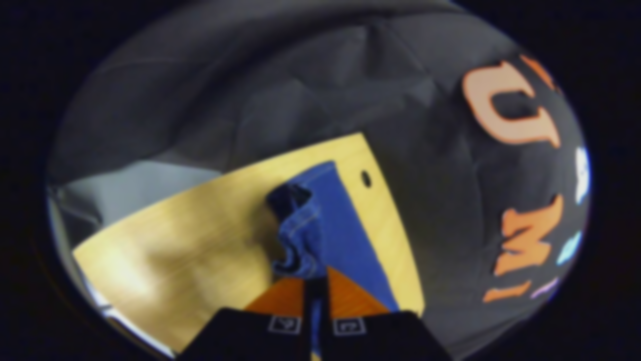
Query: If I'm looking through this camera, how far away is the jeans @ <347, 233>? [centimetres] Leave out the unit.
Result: 37.4
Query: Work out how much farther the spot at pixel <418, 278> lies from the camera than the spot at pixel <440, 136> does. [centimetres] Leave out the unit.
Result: 23.0
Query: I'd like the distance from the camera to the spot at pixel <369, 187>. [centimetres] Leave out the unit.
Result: 53.7
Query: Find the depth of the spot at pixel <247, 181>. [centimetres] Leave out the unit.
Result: 24.5
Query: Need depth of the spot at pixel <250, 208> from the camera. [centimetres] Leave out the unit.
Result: 23.6
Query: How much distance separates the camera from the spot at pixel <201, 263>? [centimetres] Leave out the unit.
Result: 15.5
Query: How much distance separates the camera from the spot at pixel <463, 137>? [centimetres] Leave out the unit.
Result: 41.2
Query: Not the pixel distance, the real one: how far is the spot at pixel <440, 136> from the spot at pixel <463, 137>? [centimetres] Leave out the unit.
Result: 8.0
